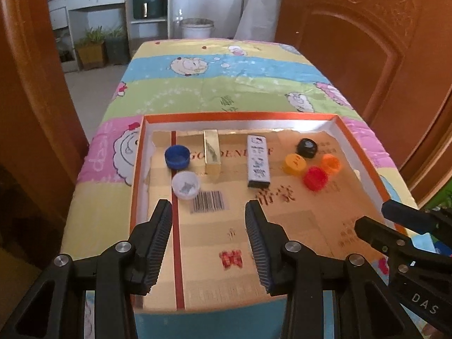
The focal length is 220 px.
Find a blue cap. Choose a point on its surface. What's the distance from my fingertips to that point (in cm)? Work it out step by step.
Where the fingertips would meet: at (209, 204), depth ≈ 13.1 cm
Blue cap: at (177, 156), depth ≈ 25.3 cm
Ahead = object depth − fingertip depth = 25.3 − 13.1 = 12.2 cm
Right of the fingertips ≈ -3.9 cm
Down from the fingertips ≈ -2.5 cm
Distance = √(ahead² + right² + down²) = √(12.2² + (-3.9)² + (-2.5)²) = 13.0 cm
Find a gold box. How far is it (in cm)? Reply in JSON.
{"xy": [212, 152], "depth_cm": 25.2}
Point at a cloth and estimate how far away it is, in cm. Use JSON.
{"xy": [221, 77], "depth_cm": 42.2}
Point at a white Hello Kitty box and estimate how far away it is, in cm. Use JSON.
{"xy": [258, 162], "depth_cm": 25.1}
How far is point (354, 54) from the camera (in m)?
0.577
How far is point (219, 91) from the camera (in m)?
0.384
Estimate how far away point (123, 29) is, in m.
1.541
